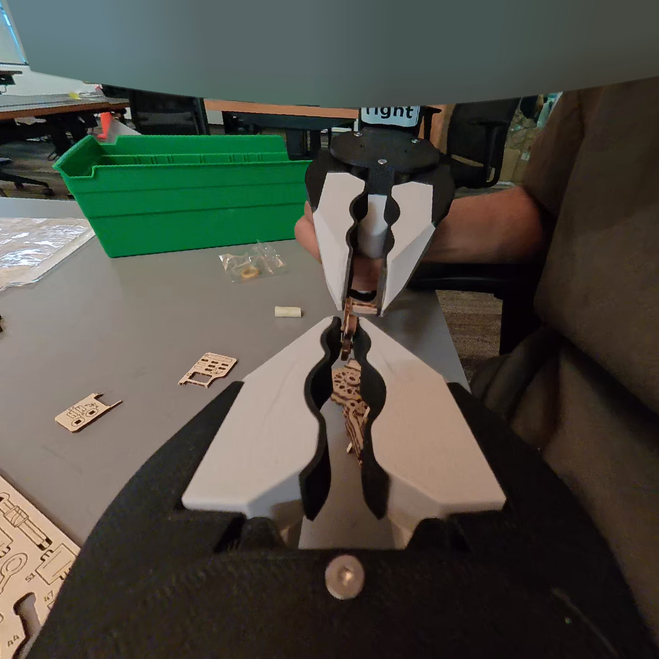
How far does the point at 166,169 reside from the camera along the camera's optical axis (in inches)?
15.38

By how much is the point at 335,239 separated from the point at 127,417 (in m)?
0.186

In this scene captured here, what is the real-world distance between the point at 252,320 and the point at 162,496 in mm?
268

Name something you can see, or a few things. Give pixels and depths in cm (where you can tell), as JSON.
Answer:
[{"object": "gear assembly", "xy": [351, 399]}, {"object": "green bin", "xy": [185, 204], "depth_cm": 41.9}]

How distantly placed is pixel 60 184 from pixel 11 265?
3746 millimetres

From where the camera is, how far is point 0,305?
345mm

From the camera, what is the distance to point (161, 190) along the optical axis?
1.319 ft

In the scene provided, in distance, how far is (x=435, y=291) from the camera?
389 millimetres

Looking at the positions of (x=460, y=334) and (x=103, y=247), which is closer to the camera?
(x=103, y=247)

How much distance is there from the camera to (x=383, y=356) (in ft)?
0.342

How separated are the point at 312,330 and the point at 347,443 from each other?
0.399 feet

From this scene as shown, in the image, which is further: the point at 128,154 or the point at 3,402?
the point at 128,154

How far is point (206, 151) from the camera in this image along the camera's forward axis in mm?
568

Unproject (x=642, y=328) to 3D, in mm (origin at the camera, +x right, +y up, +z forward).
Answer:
(154, 0, 154)

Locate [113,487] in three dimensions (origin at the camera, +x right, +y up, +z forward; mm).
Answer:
(-121, -90, 193)

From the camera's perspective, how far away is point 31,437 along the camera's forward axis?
0.727 ft

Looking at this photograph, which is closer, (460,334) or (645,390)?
(645,390)

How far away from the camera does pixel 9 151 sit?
409.4cm
